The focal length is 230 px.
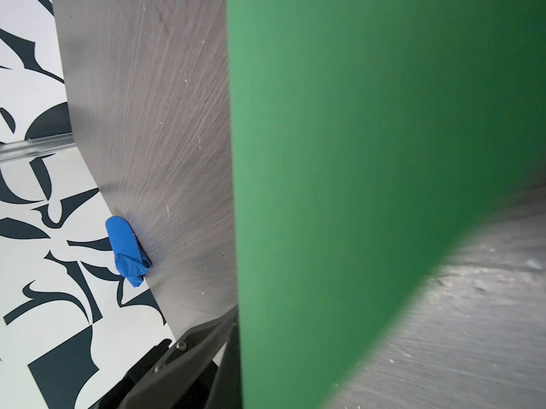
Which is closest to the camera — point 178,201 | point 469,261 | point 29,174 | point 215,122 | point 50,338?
point 469,261

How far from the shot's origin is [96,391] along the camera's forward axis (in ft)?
1.767

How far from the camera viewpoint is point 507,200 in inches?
3.09

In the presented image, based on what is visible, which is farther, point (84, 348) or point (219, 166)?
point (84, 348)

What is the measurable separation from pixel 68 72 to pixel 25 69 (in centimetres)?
12.0

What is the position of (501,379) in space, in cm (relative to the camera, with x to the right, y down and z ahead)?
(8.8, 6.4, 9.9)

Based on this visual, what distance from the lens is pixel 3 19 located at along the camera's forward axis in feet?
1.030

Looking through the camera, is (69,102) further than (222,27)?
Yes

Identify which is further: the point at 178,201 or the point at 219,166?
the point at 178,201

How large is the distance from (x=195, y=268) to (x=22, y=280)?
565 mm

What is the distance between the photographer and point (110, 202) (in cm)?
54.7

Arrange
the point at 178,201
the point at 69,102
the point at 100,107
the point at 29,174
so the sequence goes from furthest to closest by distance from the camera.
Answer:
the point at 29,174, the point at 69,102, the point at 100,107, the point at 178,201

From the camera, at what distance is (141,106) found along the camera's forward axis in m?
0.226

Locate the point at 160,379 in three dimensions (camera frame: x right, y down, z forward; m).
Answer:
(-0.059, 0.086, 0.113)

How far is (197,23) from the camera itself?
5.31 inches

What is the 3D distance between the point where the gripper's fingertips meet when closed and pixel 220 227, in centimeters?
12.3

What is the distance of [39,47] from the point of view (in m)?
0.376

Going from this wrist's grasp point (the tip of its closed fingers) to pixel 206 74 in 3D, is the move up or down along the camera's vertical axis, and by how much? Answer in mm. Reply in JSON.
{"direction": "up", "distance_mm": 130}

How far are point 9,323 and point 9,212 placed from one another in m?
0.254

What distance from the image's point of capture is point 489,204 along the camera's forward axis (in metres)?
0.081

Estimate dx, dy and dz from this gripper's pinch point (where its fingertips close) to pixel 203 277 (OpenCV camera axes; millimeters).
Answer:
(-78, 36, 190)

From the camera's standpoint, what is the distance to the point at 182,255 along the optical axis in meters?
0.310

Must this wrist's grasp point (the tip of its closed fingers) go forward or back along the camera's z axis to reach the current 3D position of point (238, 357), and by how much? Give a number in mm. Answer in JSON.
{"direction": "back", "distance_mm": 20}

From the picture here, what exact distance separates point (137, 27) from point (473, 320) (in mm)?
273

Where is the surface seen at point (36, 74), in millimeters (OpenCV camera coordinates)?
(-476, -247, 413)

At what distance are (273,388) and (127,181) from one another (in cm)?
38.1

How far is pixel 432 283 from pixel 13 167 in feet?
2.892
